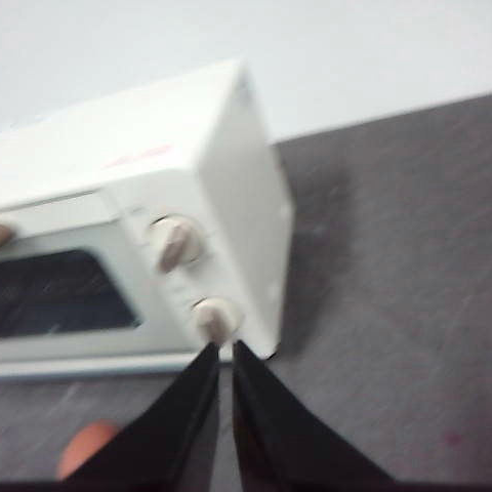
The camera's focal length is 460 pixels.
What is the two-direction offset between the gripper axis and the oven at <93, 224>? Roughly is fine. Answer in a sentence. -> Move the gripper 0.09 m left and 0.03 m down.
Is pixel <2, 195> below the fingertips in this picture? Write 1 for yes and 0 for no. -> 0.
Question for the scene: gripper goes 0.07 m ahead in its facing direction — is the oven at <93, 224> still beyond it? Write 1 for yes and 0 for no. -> 1
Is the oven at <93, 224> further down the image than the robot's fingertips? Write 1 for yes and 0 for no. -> 0.
